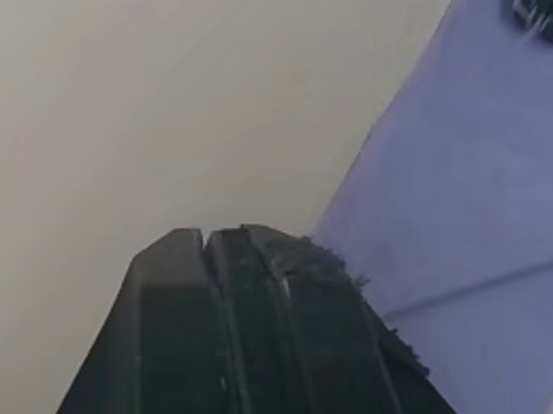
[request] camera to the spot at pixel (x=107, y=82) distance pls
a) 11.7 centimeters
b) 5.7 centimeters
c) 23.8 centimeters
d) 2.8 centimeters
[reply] a)
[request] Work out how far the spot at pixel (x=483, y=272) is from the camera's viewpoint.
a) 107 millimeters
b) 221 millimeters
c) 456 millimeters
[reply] a)
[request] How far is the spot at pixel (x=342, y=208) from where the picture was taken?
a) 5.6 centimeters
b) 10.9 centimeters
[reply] b)
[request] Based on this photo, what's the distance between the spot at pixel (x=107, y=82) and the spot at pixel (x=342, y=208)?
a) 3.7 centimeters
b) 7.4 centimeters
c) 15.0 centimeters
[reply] a)
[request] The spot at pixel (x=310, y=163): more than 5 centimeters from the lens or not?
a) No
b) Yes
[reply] b)
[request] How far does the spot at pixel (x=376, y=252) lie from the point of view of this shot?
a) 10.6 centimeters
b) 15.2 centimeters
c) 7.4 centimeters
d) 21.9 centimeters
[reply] a)
